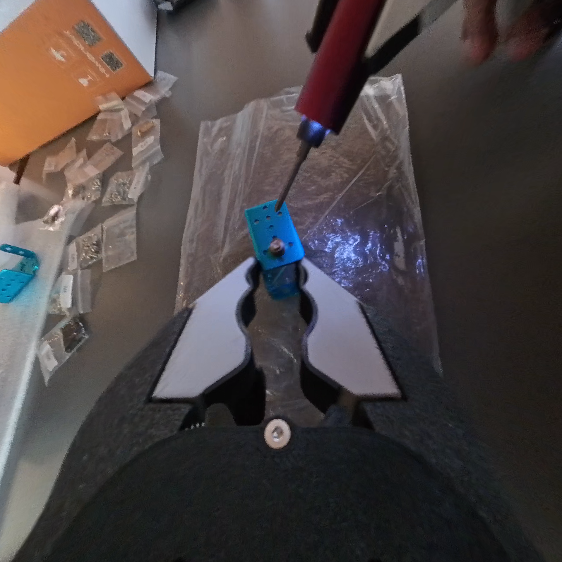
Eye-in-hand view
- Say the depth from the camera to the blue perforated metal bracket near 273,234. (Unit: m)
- Roughly 0.133 meters.
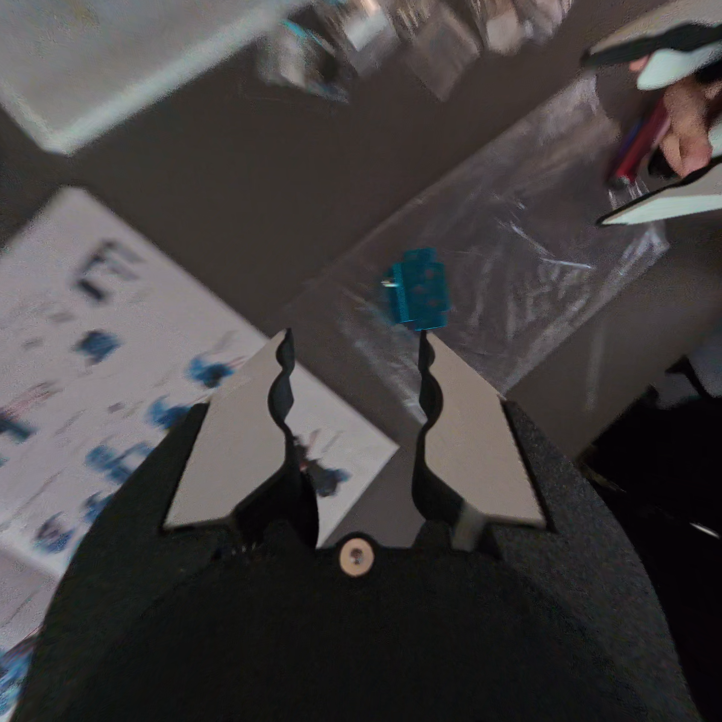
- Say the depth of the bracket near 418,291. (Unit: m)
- Roughly 0.222 meters.
